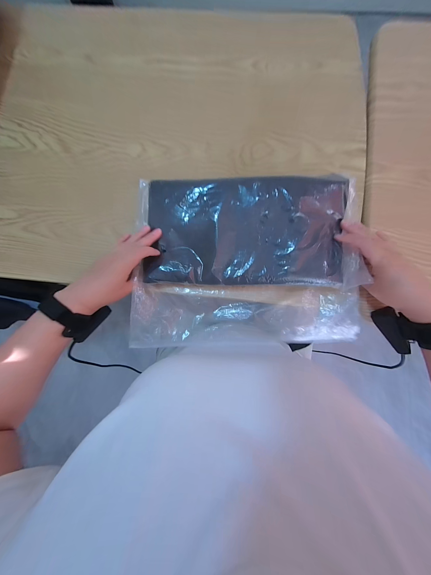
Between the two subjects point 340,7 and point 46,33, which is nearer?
point 46,33

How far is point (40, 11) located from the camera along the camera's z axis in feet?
1.45

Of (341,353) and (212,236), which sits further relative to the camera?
(341,353)

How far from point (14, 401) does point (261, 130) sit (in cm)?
57.1

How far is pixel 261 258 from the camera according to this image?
0.31 meters

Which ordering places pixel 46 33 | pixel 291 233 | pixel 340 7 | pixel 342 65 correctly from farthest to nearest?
pixel 340 7 > pixel 46 33 > pixel 342 65 > pixel 291 233

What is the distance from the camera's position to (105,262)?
1.050 ft

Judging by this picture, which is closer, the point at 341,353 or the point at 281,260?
the point at 281,260

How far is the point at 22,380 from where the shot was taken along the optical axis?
248 millimetres

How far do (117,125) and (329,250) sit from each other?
462 millimetres

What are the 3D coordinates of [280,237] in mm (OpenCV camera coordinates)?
(101, -77, 307)

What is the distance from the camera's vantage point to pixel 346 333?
0.35 metres

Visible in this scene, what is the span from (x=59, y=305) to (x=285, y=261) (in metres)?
0.33

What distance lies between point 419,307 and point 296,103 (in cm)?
41.6

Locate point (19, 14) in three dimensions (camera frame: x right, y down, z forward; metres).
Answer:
(-0.436, -0.608, 0.444)

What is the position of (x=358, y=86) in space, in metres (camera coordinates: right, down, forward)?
(0.279, -0.392, 0.389)

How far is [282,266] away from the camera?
1.014 feet

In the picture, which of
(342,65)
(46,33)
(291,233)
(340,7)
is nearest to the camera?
(291,233)

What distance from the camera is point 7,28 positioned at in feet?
1.44

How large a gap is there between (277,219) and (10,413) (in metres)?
0.43

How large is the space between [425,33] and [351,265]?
47.5 cm

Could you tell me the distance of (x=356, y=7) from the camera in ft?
4.15

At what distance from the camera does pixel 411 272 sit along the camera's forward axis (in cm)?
27.6
